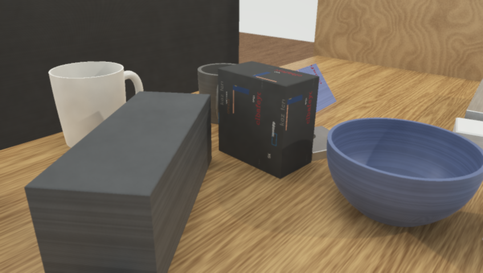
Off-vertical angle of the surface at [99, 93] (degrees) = 2
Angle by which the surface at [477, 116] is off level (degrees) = 90
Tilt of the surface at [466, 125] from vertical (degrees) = 90
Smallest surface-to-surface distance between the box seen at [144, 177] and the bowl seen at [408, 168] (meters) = 0.115
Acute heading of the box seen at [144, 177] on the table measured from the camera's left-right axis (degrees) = 84
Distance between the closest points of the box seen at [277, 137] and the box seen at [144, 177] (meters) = 0.021
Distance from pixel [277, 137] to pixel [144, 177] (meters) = 0.171
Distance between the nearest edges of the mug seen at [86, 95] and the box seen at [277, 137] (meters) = 0.116
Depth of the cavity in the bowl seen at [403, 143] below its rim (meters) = 0.054
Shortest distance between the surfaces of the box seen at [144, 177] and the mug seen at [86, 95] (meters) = 0.044
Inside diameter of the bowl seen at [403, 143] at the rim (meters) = 0.120
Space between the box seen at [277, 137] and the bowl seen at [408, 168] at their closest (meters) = 0.035
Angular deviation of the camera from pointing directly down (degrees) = 67
